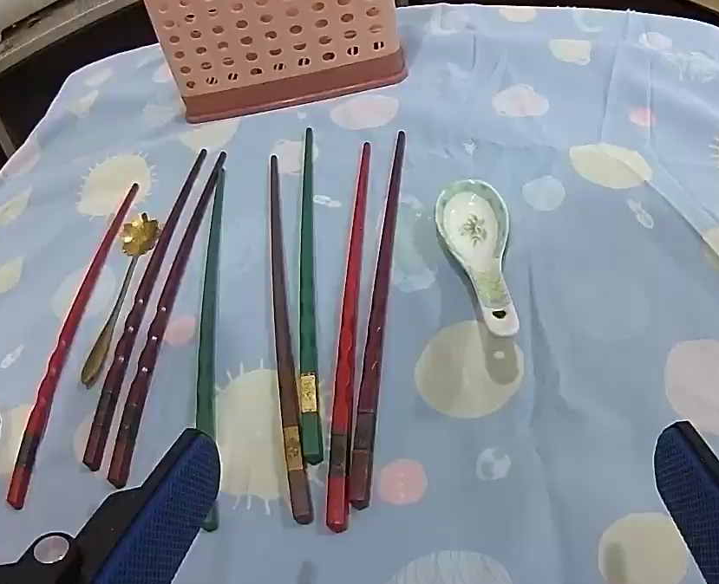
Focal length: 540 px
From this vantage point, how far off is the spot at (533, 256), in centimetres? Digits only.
25.9
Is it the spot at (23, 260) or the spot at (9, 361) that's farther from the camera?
spot at (23, 260)
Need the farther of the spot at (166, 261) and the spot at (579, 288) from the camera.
spot at (166, 261)
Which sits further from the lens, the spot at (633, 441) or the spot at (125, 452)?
spot at (125, 452)
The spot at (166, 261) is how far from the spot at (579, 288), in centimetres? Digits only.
23.0
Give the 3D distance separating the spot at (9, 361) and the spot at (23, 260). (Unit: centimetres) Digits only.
9.0
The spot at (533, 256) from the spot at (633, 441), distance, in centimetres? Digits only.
10.9
